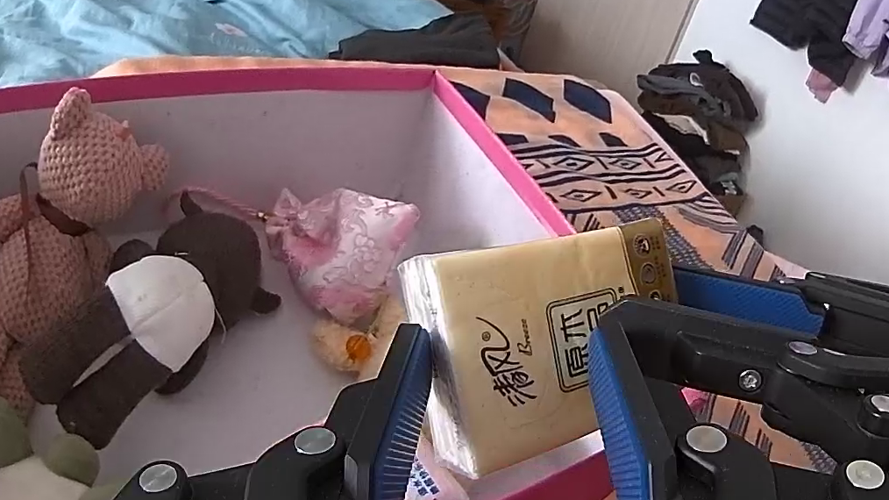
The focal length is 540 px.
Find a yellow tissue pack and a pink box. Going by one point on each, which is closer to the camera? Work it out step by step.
Yellow tissue pack: at (528, 346), depth ≈ 12.2 cm
Pink box: at (145, 88), depth ≈ 22.5 cm
Compare the depths: 12.2 < 22.5
Closer: yellow tissue pack
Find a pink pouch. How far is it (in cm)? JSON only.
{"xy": [344, 240], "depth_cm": 25.6}
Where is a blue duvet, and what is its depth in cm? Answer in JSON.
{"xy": [117, 3], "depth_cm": 72.1}
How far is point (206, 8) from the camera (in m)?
0.83
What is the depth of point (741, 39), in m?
1.62
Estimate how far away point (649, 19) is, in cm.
193.4
